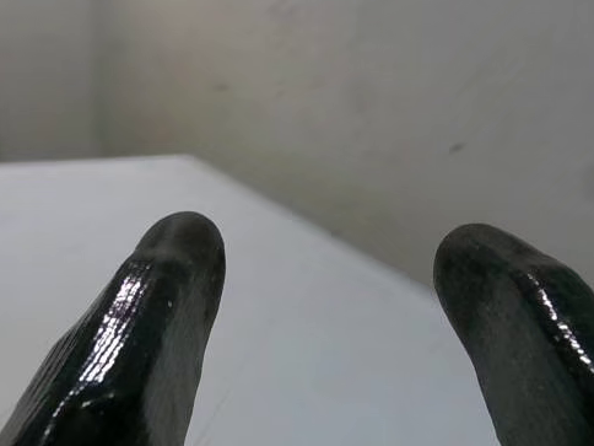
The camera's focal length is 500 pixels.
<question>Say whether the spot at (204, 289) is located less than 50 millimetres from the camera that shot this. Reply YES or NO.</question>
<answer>NO</answer>
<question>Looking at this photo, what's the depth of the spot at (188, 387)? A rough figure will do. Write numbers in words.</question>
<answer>eighty millimetres</answer>
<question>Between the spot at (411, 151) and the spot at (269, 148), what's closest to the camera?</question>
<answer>the spot at (411, 151)</answer>
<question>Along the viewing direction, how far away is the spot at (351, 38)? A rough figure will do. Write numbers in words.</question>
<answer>seven hundred sixty-nine millimetres</answer>
